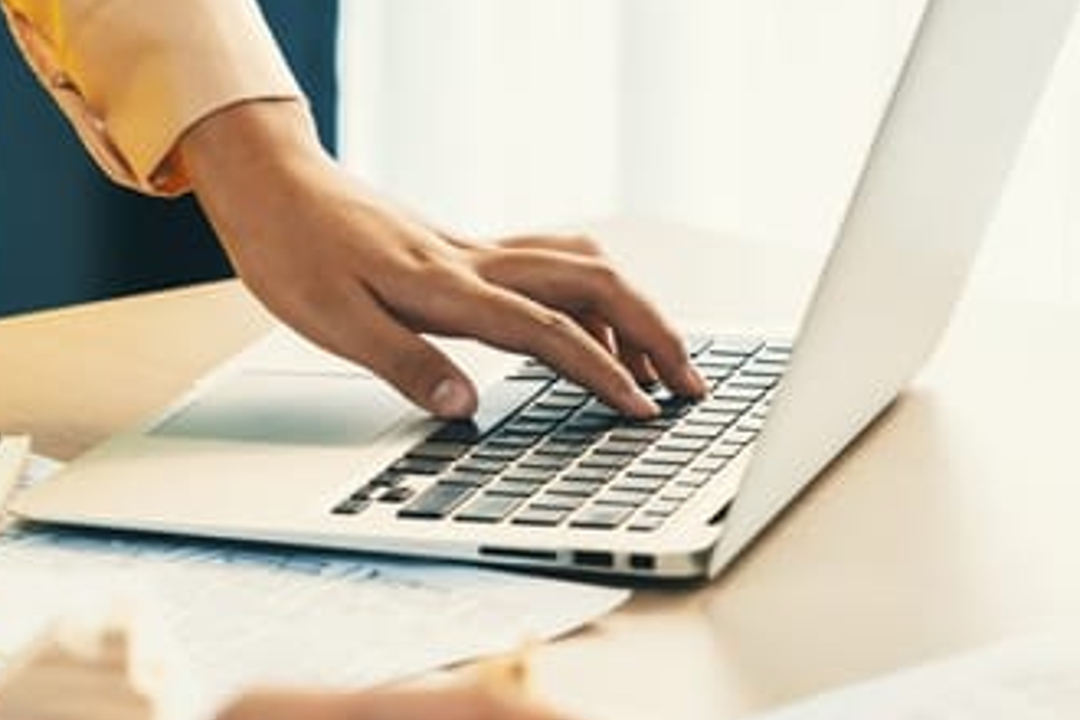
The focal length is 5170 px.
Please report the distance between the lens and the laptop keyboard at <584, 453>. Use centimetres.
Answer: 160.6 centimetres
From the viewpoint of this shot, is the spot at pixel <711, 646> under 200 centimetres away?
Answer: yep
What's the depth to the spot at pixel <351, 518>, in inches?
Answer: 60.4 inches
